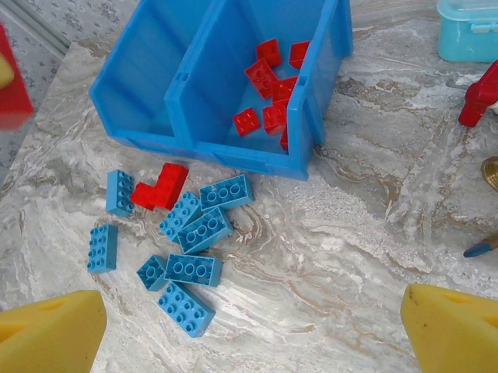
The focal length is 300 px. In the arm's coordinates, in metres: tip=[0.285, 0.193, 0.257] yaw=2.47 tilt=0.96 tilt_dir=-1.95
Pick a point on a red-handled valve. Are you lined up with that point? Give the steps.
Red-handled valve: at (481, 96)
Spot straight below the gripper: (348, 324)
Gap right in the picture ≈ 0.158 m
Gap up in the picture ≈ 0.191 m
Picture right, in the arm's axes = (cos(yaw), sin(yaw)) = (cos(2.47), sin(2.47)) = (-0.783, 0.622)
Picture up, in the arm's axes = (-sin(yaw), cos(yaw)) = (-0.622, -0.783)
Move = gap right × picture right + gap up × picture up = 0.158 × (-0.783, 0.622) + 0.191 × (-0.622, -0.783) = (-0.243, -0.051) m
Target = tip + move = (0.285, 0.193) + (-0.243, -0.051) = (0.042, 0.142) m
Length of the move = √((-0.243)² + (-0.051)²) = 0.248 m
Lined up (within 0.02 m)? 0.248 ≥ 0.02, so no
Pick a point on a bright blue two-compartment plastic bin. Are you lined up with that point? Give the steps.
Bright blue two-compartment plastic bin: at (187, 89)
Spot straight below the gripper: (348, 324)
Gap right in the picture ≈ -0.125 m
Gap up in the picture ≈ 0.244 m
Picture right, in the arm's axes = (cos(yaw), sin(yaw)) = (cos(2.47), sin(2.47)) = (-0.783, 0.622)
Picture up, in the arm's axes = (-sin(yaw), cos(yaw)) = (-0.622, -0.783)
Move = gap right × picture right + gap up × picture up = -0.125 × (-0.783, 0.622) + 0.244 × (-0.622, -0.783) = (-0.054, -0.269) m
Target = tip + move = (0.285, 0.193) + (-0.054, -0.269) = (0.231, -0.076) m
Length of the move = √((-0.054)² + (-0.269)²) = 0.274 m
Lined up (within 0.02 m)? 0.274 ≥ 0.02, so no
